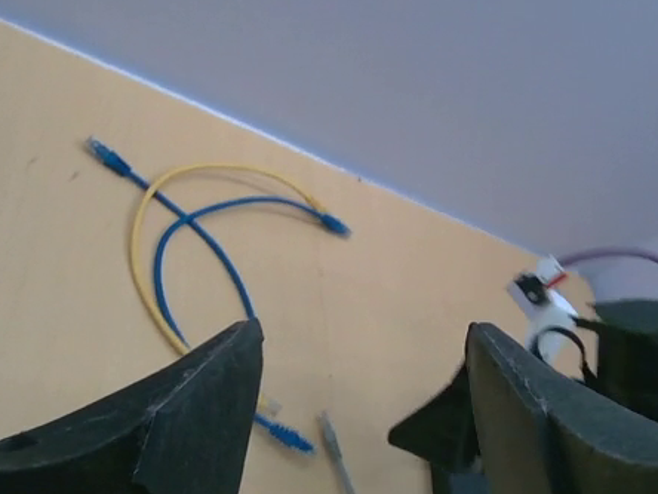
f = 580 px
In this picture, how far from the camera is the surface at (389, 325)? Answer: 639 mm.
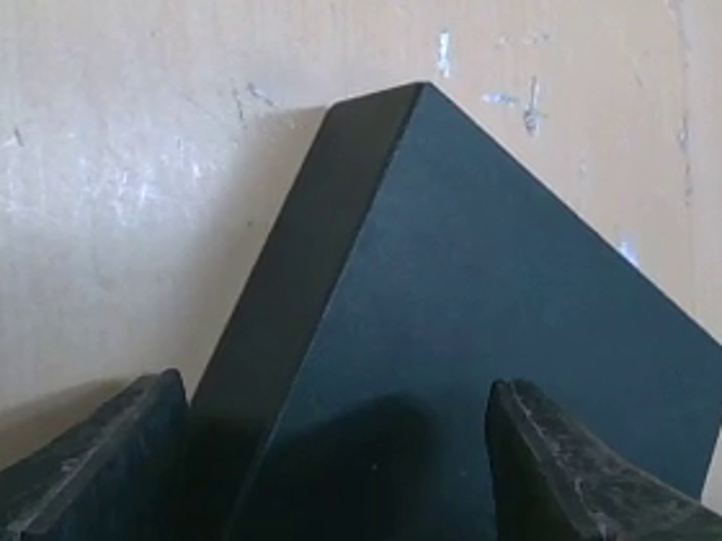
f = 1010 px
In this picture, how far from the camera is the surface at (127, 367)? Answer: 150 mm.
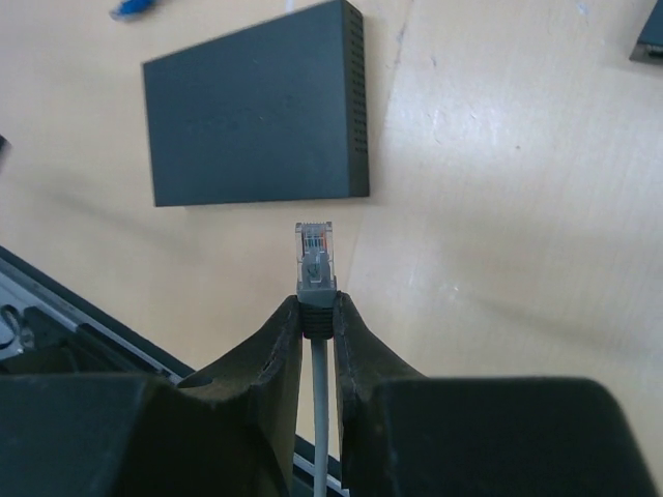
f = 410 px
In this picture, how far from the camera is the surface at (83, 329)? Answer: 399 mm.
